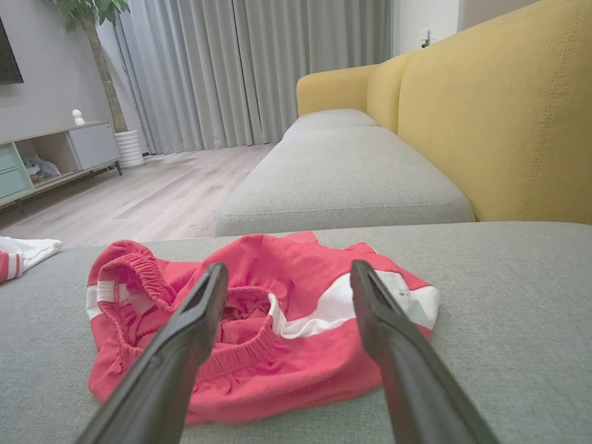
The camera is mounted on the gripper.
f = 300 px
estimated depth of the potted plant at column 128, row 148	3.09 meters
the point at column 36, row 37 distance from lens	2.43 meters
depth at the point at column 37, row 169	2.17 meters
farther-by the point at column 16, row 20 vs the point at column 70, row 361	2.04 meters
the point at column 29, row 280 depth from viewpoint	0.38 meters
camera depth of the point at column 78, row 22	2.90 meters
the point at column 394, row 48 z-depth	3.05 meters
